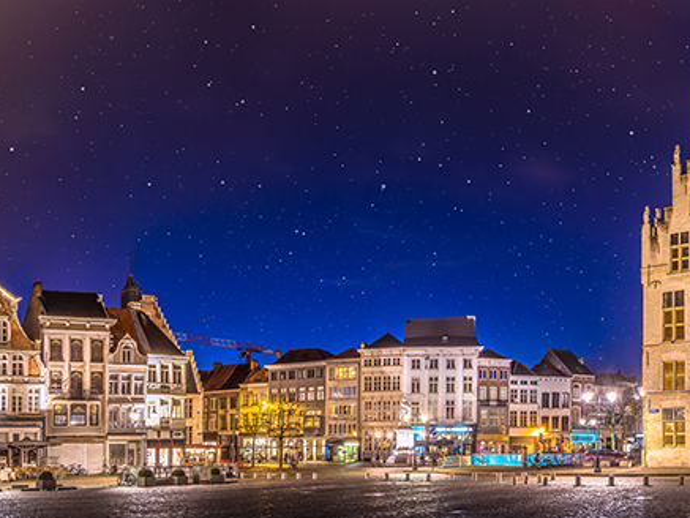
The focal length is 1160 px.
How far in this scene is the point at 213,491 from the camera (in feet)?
147

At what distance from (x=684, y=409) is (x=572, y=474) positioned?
13540 millimetres

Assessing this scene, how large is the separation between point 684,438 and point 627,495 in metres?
29.9

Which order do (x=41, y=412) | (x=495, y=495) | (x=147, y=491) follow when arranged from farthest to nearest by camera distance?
(x=41, y=412)
(x=147, y=491)
(x=495, y=495)

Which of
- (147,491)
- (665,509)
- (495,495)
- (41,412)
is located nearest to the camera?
(665,509)

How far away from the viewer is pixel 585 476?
52.8 meters

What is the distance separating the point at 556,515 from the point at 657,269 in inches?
1623

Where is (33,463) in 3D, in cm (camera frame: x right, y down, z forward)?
(-2006, 1321, 7632)

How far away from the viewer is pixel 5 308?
7621 centimetres

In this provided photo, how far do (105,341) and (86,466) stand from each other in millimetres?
8416

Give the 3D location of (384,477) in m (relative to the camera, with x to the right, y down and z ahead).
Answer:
(1.99, 10.96, 58.15)

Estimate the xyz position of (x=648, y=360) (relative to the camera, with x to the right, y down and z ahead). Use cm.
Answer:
(1782, 599, 6724)

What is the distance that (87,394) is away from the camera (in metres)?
79.1

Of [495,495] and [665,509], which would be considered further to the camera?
[495,495]

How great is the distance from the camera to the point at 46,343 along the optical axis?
78.0 metres

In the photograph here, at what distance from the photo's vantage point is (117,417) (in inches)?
3191

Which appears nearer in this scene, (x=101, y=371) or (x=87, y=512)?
(x=87, y=512)

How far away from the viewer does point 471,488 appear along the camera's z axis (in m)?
43.4

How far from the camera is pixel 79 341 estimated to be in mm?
79378

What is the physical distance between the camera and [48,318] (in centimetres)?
7809

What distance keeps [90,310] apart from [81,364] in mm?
3789

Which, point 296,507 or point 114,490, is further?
point 114,490

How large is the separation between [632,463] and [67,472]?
3454cm
